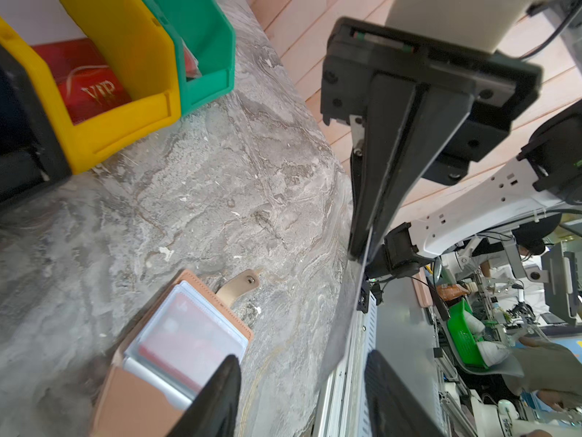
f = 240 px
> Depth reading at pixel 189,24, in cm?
32cm
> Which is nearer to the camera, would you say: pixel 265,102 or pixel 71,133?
pixel 71,133
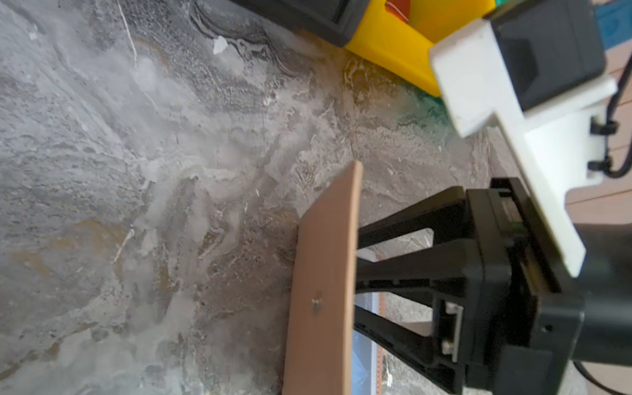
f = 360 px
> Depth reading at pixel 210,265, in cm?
17cm
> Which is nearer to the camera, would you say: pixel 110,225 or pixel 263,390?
pixel 110,225
